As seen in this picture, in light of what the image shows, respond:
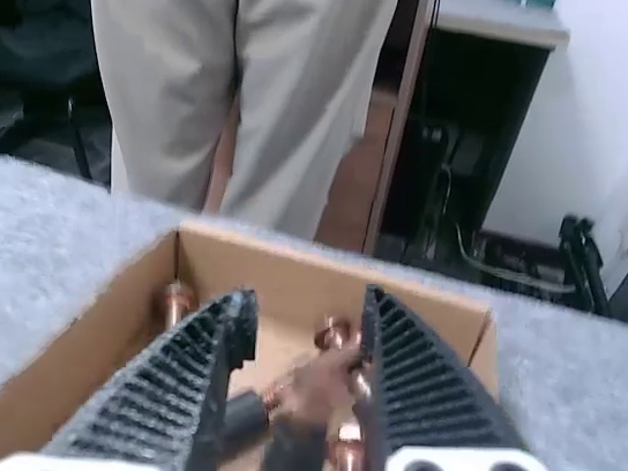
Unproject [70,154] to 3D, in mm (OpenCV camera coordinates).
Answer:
(-702, -235, 1503)

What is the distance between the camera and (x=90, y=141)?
1.567 m

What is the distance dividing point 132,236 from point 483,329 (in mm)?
201

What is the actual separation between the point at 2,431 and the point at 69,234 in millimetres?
153

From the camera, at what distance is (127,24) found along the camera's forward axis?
0.472 meters

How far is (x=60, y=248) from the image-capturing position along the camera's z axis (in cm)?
29.3

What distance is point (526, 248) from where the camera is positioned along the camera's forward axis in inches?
56.16

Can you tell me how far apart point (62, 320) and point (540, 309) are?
25.1cm

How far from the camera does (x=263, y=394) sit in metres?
0.218

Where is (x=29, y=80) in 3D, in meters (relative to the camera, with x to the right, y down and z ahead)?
(-0.760, -0.415, 1.386)

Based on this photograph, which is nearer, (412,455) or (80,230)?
(412,455)

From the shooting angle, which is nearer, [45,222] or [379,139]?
[45,222]

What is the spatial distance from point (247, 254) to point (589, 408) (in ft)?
0.555

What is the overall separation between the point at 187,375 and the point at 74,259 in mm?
216

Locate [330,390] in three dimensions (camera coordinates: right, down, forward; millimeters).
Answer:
(7, 65, 220)

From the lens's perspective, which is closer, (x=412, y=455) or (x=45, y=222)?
(x=412, y=455)

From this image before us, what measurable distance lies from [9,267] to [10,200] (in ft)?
0.234

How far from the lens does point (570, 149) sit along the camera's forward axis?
1325 millimetres

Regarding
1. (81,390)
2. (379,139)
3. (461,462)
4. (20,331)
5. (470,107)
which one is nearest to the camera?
(461,462)

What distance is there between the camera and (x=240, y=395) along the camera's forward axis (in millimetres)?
207

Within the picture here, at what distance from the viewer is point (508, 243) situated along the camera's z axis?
1.453 m

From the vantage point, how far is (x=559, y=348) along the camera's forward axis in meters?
0.269

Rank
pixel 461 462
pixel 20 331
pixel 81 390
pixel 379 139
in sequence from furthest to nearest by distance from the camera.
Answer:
pixel 379 139
pixel 20 331
pixel 81 390
pixel 461 462
